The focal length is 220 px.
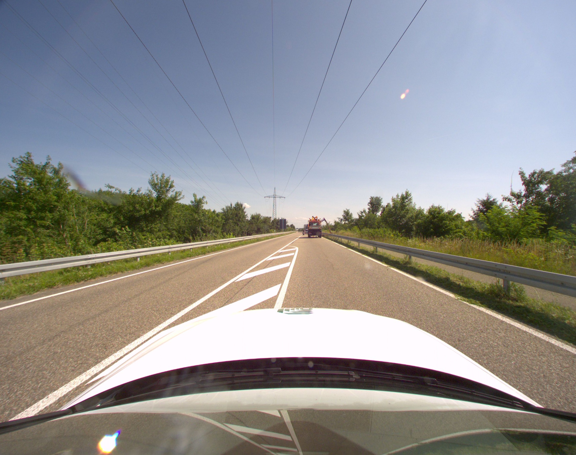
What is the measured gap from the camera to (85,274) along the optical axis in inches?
253

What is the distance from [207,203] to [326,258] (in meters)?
17.9

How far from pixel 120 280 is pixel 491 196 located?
142ft

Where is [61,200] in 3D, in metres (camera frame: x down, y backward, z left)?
(-1.35, -11.50, 12.32)

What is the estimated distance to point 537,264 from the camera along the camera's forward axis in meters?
6.84

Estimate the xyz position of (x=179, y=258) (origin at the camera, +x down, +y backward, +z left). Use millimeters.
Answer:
(1640, -11105, 5799)

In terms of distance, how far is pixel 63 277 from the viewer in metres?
6.24

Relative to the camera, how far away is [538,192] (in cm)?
1494

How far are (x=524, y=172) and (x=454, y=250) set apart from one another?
11.6 metres

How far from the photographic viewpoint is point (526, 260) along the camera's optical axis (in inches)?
282

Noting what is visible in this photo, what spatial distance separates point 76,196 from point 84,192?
50 centimetres

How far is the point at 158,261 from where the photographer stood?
9761 millimetres

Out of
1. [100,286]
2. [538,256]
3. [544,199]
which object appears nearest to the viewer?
[100,286]

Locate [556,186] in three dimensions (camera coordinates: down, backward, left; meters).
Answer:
(-2.41, -13.26, -16.25)

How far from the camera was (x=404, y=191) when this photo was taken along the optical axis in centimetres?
2699

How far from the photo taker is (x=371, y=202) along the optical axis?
5278cm

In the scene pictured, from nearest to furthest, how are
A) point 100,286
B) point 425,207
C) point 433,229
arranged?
point 100,286 → point 433,229 → point 425,207

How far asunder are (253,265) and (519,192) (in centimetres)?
2034

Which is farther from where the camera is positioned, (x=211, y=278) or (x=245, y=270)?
(x=245, y=270)

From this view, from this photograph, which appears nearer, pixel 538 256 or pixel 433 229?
pixel 538 256

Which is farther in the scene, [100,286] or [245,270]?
[245,270]

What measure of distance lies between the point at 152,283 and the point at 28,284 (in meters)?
2.73

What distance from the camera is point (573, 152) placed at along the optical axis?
12.5m
